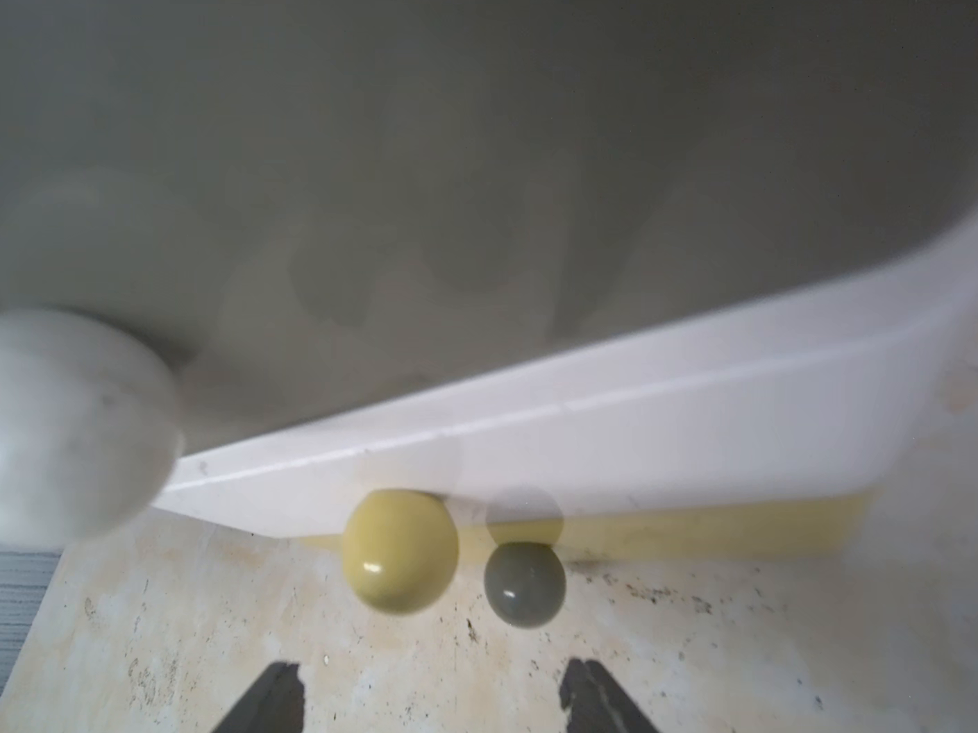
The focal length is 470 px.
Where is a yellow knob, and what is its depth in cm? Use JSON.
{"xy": [402, 539], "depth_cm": 10.5}
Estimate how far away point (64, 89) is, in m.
0.037
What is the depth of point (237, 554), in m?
0.319
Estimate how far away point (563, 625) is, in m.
0.184
